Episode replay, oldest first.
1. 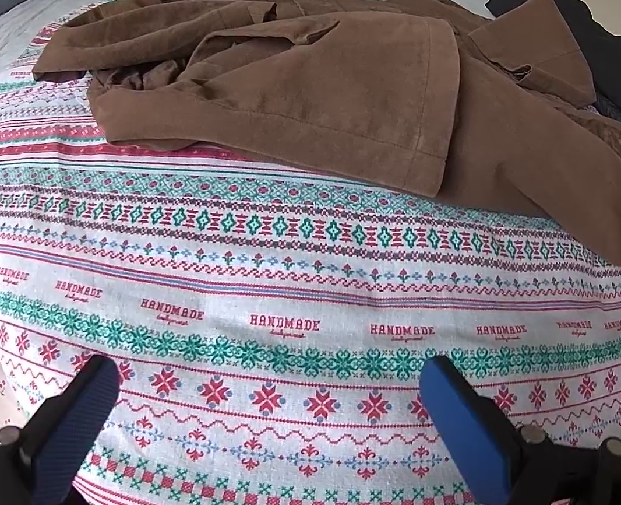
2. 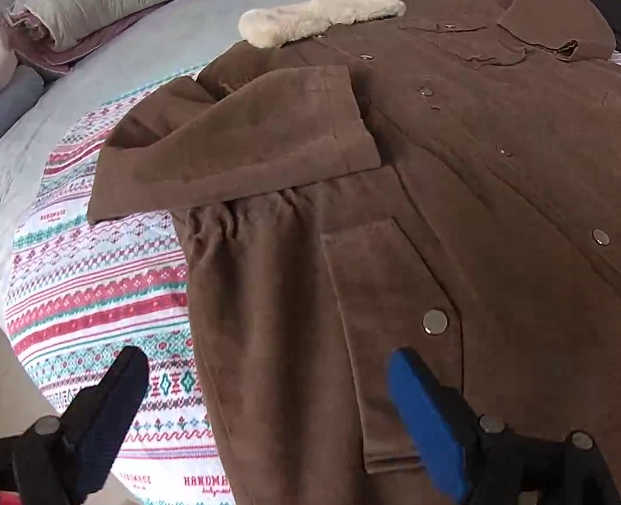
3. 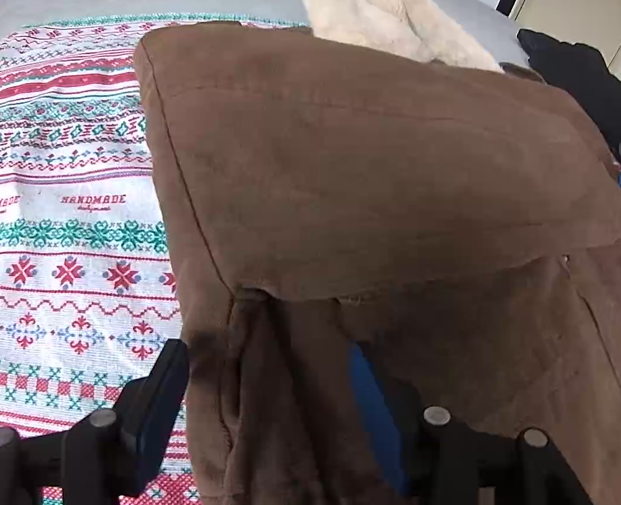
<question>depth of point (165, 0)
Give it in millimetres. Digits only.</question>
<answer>354</answer>
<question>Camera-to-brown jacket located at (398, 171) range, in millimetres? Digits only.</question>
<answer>172</answer>
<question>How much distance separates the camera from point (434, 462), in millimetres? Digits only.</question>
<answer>64</answer>
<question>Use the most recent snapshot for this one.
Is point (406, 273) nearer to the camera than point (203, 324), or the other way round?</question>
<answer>point (203, 324)</answer>
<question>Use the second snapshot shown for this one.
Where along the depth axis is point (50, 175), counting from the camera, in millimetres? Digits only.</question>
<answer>463</answer>
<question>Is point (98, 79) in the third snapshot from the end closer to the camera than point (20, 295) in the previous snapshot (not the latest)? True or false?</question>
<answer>True</answer>
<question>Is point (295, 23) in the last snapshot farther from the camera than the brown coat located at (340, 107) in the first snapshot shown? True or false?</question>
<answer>True</answer>
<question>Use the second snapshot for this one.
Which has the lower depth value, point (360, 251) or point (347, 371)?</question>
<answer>point (347, 371)</answer>
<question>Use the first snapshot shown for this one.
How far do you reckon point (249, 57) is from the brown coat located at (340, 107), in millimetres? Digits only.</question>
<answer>87</answer>
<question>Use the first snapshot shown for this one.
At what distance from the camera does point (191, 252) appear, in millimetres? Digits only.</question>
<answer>221</answer>
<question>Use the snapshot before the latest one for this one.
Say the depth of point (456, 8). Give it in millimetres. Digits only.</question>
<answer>424</answer>
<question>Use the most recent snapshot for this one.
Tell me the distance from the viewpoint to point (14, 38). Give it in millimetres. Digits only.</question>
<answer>244</answer>
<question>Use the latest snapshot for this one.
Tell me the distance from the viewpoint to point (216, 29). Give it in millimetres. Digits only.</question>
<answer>198</answer>
